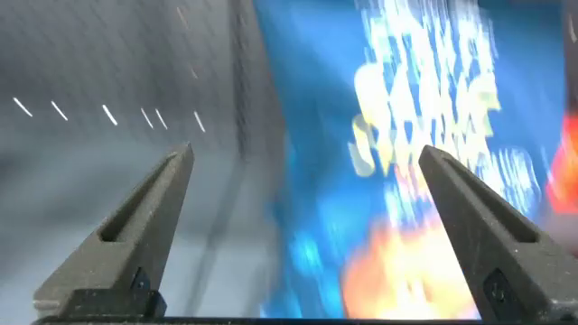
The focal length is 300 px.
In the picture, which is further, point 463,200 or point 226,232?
point 226,232

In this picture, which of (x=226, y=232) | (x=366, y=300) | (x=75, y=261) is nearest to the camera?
(x=75, y=261)

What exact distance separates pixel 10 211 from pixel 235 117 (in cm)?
24.4

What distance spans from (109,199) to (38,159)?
0.442 feet

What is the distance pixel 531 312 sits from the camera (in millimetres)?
65

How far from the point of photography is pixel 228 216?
30.0 centimetres

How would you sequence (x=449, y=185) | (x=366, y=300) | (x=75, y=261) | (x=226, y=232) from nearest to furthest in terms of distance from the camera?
(x=75, y=261)
(x=449, y=185)
(x=366, y=300)
(x=226, y=232)

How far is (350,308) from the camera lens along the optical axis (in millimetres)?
156

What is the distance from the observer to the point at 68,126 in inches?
14.45

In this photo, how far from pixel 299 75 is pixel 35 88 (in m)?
0.33

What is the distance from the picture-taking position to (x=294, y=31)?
0.732 ft

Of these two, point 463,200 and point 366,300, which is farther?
point 366,300

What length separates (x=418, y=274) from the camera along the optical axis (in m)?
0.15

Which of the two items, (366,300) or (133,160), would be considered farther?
(133,160)

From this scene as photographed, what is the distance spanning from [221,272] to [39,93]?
1.029 ft

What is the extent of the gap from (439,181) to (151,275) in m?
0.10

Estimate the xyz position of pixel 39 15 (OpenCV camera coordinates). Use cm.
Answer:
(-25.5, -15.0, 29.8)

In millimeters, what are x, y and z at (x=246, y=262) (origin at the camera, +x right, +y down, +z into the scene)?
(-38, 88, 260)

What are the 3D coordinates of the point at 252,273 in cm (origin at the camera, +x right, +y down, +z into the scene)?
(-3.1, 9.5, 25.1)

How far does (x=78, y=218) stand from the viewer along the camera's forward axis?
11.42 inches

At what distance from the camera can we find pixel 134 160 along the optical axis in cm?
35.9

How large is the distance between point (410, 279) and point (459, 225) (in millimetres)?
65

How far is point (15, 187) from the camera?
1.051 ft
